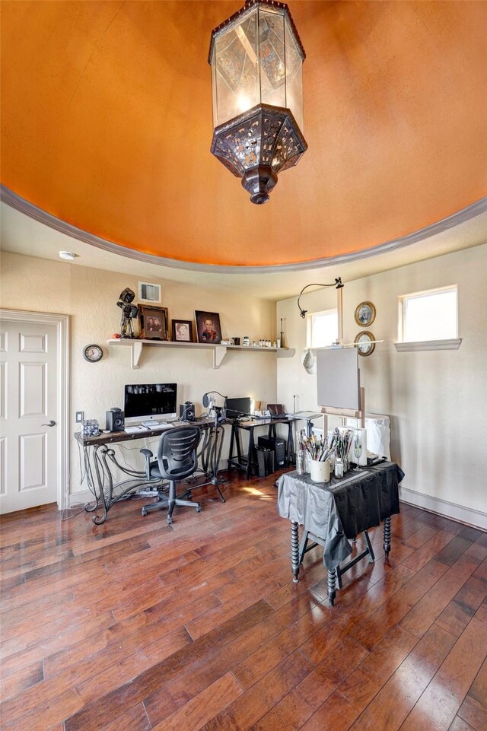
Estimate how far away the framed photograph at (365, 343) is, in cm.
405.9
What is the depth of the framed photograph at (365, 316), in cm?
407.0
